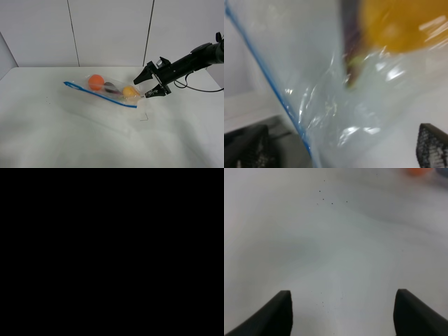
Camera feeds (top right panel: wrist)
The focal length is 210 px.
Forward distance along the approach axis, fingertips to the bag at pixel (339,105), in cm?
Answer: 21.6
